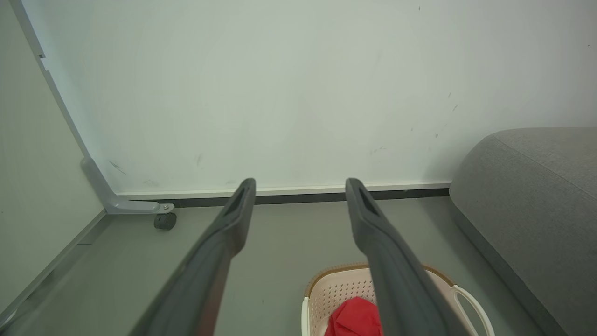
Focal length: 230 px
Input: Let me know the depth of the point at (393, 180).
(a) 795mm
(b) 367mm
(c) 3739mm
(d) 1724mm
Output: a
Input: What's the distance from my viewpoint to the point at (83, 229)?
(a) 588mm
(b) 160mm
(c) 307mm
Output: a
Input: Guess how far the point at (210, 62) is from the lens.
(a) 379mm
(b) 554mm
Output: b
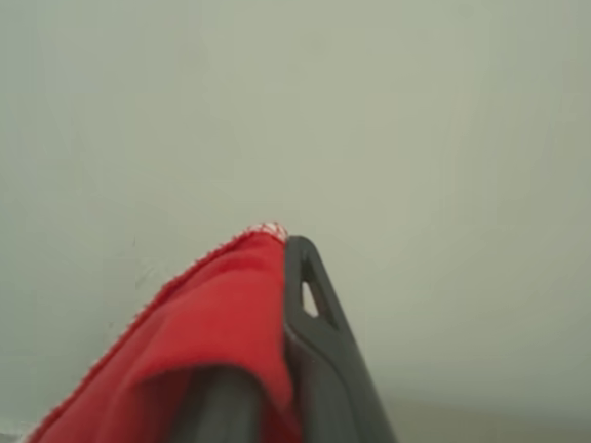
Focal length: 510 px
Input: Let me know the depth of the point at (432, 189).
(a) 190mm
(b) 611mm
(c) 281mm
(d) 414mm
Output: b
Input: What's the distance from my viewpoint to the point at (387, 377)?
(a) 351mm
(b) 702mm
Output: b
Input: Guess how far the point at (421, 205) is from the lens.
(a) 1143mm
(b) 2113mm
(c) 618mm
Output: c
